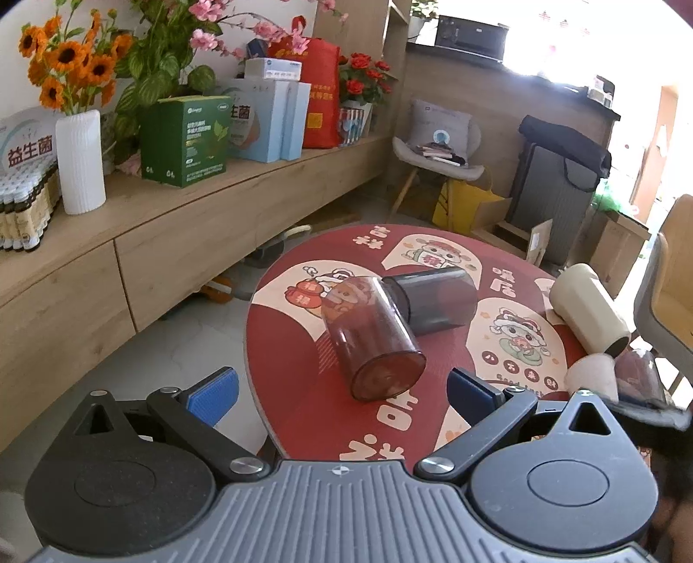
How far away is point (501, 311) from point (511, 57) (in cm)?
183.9

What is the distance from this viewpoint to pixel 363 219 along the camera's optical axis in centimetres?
162.5

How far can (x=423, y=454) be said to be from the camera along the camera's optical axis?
0.728 feet

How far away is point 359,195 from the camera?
5.838 ft

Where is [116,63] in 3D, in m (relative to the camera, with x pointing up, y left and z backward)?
(0.502, 0.497, -0.438)

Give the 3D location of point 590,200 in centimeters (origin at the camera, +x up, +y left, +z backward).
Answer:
(50.4, -135.4, -133.2)

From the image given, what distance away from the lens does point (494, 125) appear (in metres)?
1.545

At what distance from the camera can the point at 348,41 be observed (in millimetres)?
1210

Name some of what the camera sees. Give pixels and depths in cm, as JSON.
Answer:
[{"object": "wooden sideboard", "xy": [130, 243], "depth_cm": 47.8}, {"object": "round table", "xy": [303, 416], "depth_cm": 23.8}, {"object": "grey cup", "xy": [433, 299], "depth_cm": 30.8}, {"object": "cream cup", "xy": [591, 308], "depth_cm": 34.2}, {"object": "white vase", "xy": [80, 163], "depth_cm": 40.5}, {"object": "brown translucent cup", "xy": [373, 338], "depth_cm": 24.0}]

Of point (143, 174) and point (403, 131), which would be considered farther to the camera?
point (403, 131)

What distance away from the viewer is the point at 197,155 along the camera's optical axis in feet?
1.948

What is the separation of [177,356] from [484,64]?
204.2cm

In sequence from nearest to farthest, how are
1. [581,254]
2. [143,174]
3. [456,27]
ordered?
[143,174]
[456,27]
[581,254]

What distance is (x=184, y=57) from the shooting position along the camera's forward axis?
1.891 ft

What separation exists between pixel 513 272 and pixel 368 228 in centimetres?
27.3

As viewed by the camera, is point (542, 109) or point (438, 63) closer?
point (542, 109)

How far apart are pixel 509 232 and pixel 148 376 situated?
1687 millimetres

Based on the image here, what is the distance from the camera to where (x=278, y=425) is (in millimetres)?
227
